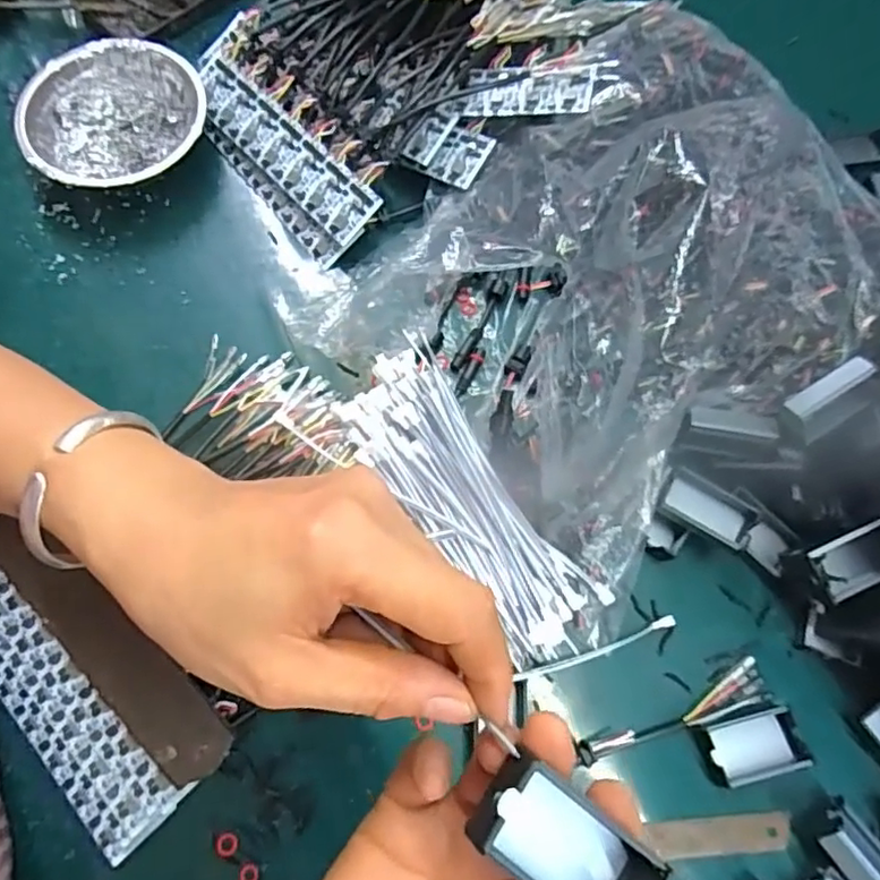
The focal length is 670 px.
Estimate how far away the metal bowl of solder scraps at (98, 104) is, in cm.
48.3
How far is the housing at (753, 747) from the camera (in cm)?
36.9
